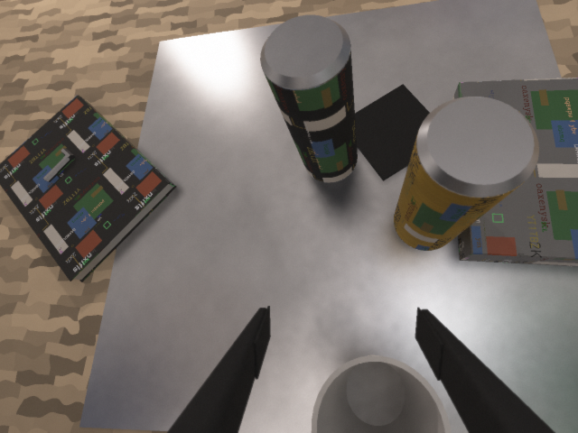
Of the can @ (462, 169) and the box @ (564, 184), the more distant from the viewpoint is the box.
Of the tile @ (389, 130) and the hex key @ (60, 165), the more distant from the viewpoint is the hex key.
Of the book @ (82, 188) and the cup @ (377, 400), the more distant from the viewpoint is the book.
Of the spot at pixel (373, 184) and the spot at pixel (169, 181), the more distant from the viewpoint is the spot at pixel (169, 181).
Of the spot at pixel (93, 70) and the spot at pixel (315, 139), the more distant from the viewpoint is the spot at pixel (93, 70).
